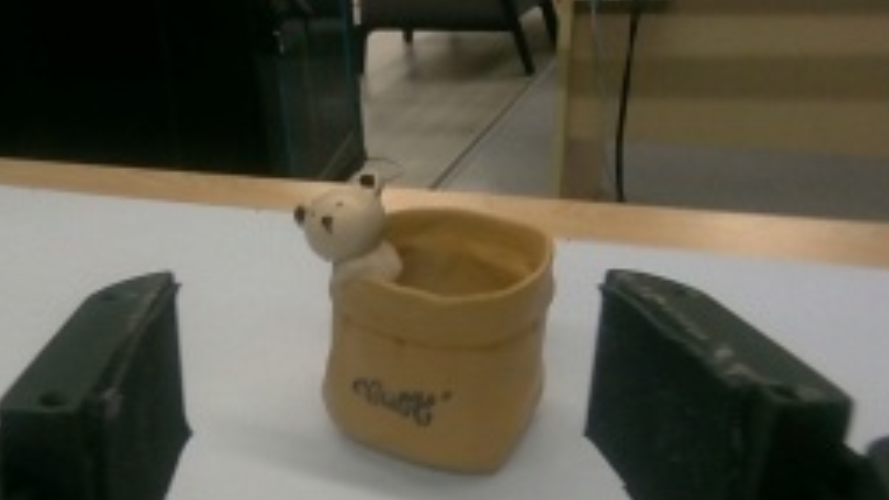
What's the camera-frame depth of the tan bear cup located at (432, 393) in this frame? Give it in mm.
About 261 millimeters
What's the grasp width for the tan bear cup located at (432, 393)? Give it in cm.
About 7.4 centimeters
